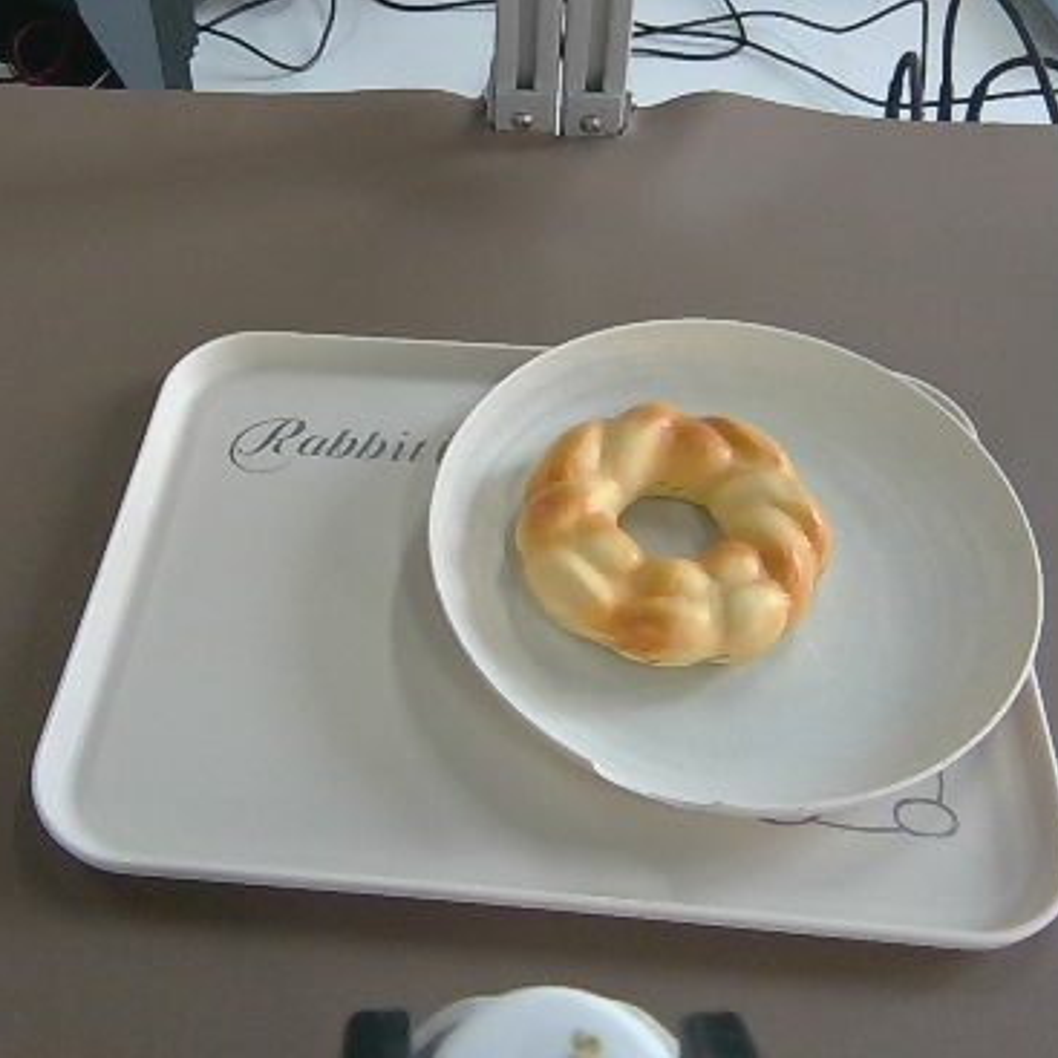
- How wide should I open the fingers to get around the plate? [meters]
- 0.198 m.
